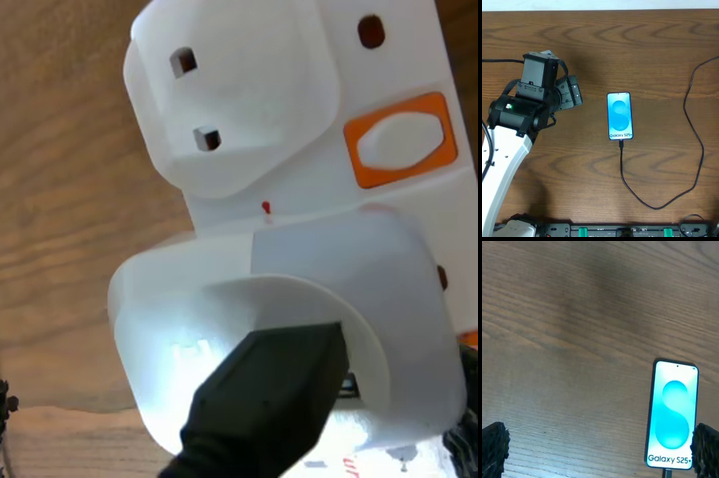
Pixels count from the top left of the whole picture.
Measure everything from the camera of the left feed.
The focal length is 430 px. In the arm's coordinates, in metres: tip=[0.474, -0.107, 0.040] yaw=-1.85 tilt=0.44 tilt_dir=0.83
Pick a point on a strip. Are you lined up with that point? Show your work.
Strip: pixel (363, 54)
Spot straight below the gripper: (198, 395)
Error right in the picture ~ 0.026 m
Error up in the picture ~ 0.072 m
Picture right, in the arm's axes = (cos(yaw), sin(yaw)) = (cos(-1.85), sin(-1.85)) = (-0.276, -0.961)
Picture up, in the arm's axes = (-sin(yaw), cos(yaw)) = (0.961, -0.276)
Move = error right * picture right + error up * picture up = 0.026 * (-0.276, -0.961) + 0.072 * (0.961, -0.276) = (0.062, -0.045) m
Target = tip + move = (0.474, -0.107) + (0.062, -0.045) = (0.536, -0.152) m
Length of the move = sqrt(0.062**2 + (-0.045)**2) = 0.077 m
Lined up (within 0.02 m)? 0.077 >= 0.02, so no
